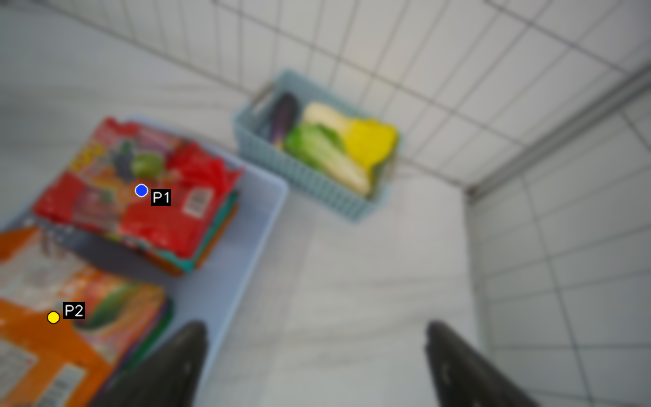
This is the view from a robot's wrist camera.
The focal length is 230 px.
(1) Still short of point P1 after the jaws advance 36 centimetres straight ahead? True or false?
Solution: false
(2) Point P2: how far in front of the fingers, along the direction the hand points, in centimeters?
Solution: ~7.8 centimetres
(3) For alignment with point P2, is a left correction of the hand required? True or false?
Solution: true
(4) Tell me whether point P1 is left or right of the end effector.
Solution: left
